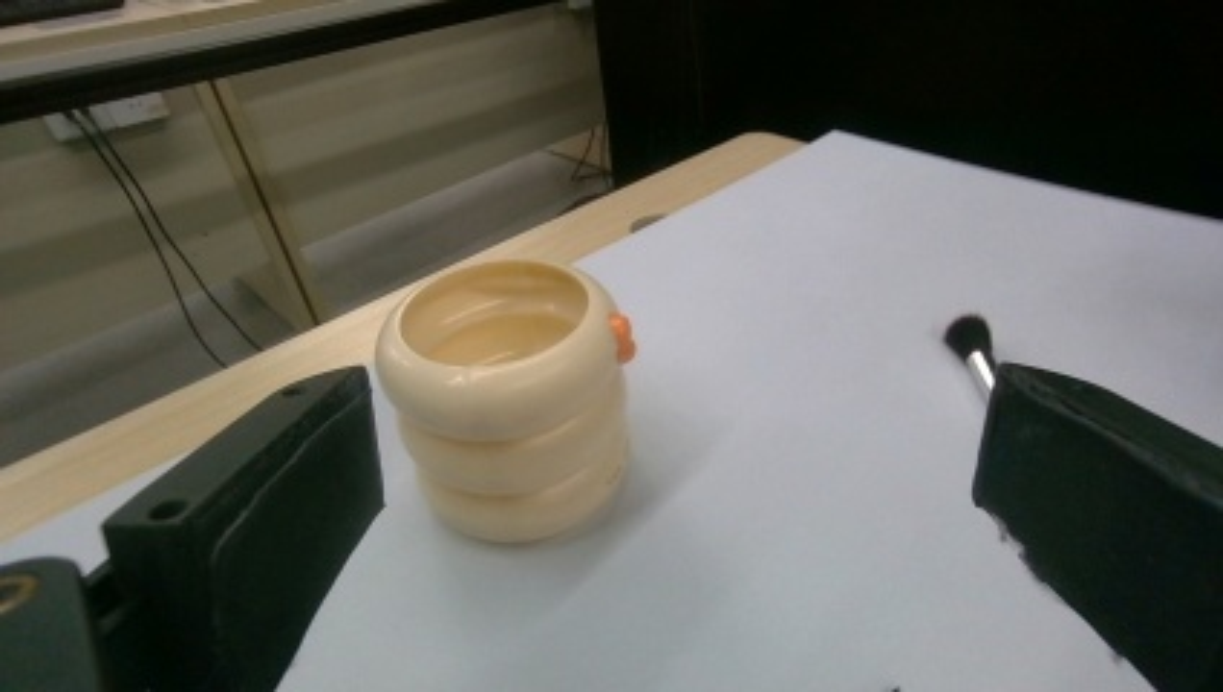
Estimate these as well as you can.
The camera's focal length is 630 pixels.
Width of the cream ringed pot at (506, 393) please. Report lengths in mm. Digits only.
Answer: 99
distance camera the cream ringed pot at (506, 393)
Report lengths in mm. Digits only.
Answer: 227
